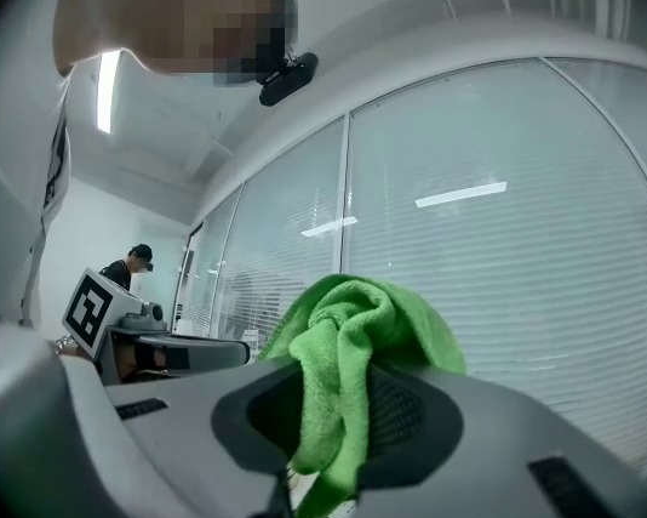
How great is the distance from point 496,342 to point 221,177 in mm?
3036

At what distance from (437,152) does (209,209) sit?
2.587 metres

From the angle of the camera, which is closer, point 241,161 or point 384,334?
point 384,334

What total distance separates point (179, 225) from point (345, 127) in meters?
3.284

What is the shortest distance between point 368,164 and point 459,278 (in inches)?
21.29

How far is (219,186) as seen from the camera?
2.171 metres

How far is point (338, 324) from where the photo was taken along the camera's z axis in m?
0.094

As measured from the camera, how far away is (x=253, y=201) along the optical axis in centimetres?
127.2

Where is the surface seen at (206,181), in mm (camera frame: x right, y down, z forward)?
(-2219, -1454, 3031)

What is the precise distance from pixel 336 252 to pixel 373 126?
0.617 meters

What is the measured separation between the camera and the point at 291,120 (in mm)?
1338

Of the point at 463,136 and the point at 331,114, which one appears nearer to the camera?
the point at 463,136

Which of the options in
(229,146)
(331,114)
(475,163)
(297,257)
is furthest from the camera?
(229,146)

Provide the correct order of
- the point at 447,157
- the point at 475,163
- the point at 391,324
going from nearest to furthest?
the point at 391,324, the point at 475,163, the point at 447,157

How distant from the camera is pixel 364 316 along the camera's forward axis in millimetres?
87

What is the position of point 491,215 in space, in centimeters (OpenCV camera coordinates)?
(43.0, -11.6, 35.7)

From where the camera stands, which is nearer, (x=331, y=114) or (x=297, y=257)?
(x=297, y=257)

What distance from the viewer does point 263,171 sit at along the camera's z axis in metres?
1.328

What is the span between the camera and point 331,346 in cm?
8.7

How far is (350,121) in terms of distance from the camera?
0.828 m

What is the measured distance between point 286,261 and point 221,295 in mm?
742

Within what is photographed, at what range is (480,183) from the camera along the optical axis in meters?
0.388

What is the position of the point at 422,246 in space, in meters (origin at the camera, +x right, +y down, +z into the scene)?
(0.274, -0.035, 0.466)
